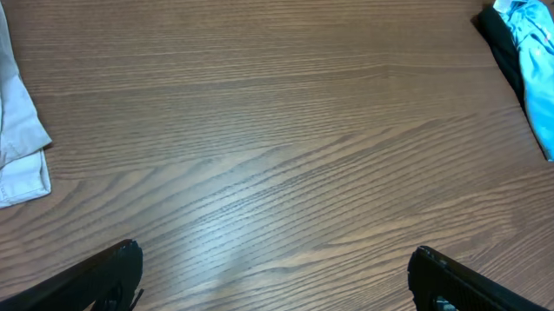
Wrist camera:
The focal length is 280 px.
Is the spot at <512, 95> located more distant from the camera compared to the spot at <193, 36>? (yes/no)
Yes.

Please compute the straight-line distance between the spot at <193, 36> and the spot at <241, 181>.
191 mm.

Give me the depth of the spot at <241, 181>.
304 mm.

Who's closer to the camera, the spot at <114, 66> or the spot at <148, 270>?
The spot at <148, 270>.

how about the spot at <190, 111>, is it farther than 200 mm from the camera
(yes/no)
Yes.

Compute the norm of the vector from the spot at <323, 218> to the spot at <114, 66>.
283 mm.

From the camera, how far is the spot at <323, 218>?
320 mm.

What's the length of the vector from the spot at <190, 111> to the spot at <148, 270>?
165 mm.

